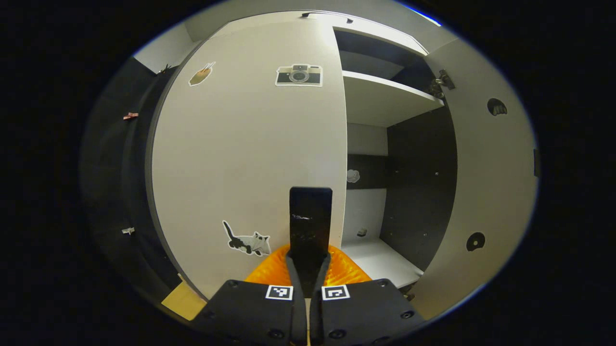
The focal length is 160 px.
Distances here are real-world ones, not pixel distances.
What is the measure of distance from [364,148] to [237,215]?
1.358 feet

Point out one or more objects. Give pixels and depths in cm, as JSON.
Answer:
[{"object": "dark inner cabinet wall", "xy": [418, 178], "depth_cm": 30.9}, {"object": "closed pale grey cabinet door", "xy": [240, 143], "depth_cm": 14.1}]

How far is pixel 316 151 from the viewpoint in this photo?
14.5 centimetres

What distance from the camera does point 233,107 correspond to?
0.138m

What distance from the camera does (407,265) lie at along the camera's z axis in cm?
27.8

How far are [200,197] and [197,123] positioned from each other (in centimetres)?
9.6

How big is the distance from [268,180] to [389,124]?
435 mm

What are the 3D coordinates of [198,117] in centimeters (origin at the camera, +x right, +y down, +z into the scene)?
(-12.7, -7.6, 13.5)

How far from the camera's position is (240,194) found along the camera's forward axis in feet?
0.473

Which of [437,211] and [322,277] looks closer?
[322,277]

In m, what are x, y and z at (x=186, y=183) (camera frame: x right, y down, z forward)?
(-0.141, 0.011, 0.139)

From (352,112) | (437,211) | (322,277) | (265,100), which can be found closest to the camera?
(322,277)

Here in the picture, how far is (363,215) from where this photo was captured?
1.524 ft

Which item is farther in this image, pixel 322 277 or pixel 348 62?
pixel 348 62

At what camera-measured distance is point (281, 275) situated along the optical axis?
3.20 inches

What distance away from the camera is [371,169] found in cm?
45.1

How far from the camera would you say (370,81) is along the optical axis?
0.190 m

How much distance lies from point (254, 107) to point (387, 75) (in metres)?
0.439
